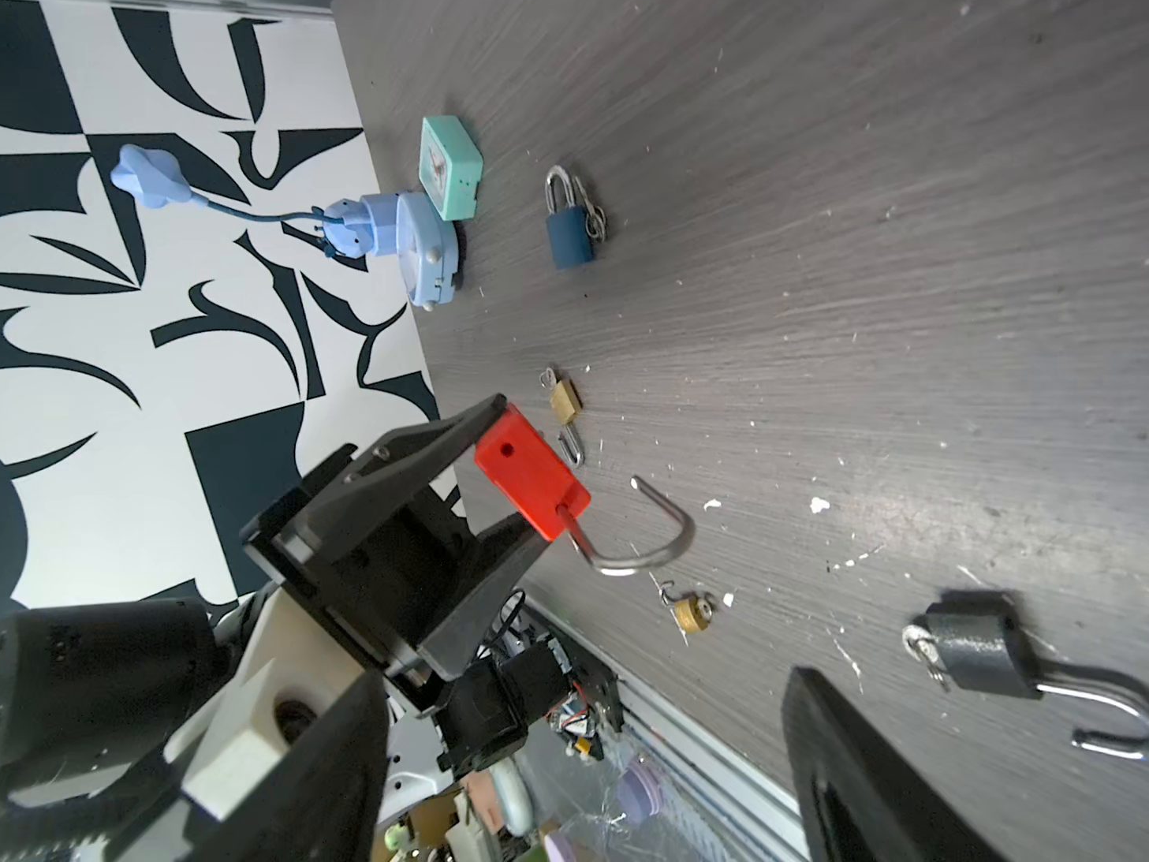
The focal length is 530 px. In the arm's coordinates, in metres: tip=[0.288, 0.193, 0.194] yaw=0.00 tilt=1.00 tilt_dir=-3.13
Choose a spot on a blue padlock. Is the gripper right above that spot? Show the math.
Blue padlock: at (568, 219)
Where the gripper would land: (1023, 412)
Gap right in the picture ≈ -0.258 m
Gap up in the picture ≈ 0.025 m
Picture right, in the arm's axes = (cos(yaw), sin(yaw)) = (cos(0.00), sin(0.00)) = (1.000, 0.000)
Picture up, in the arm's axes = (-sin(yaw), cos(yaw)) = (0.000, 1.000)
Move = gap right × picture right + gap up × picture up = -0.258 × (1.000, 0.000) + 0.025 × (0.000, 1.000) = (-0.258, 0.025) m
Goal = tip + move = (0.288, 0.193) + (-0.258, 0.025) = (0.030, 0.218) m
Length of the move = √((-0.258)² + 0.025²) = 0.259 m
Lined up (within 0.02 m)? 0.259 ≥ 0.02, so no
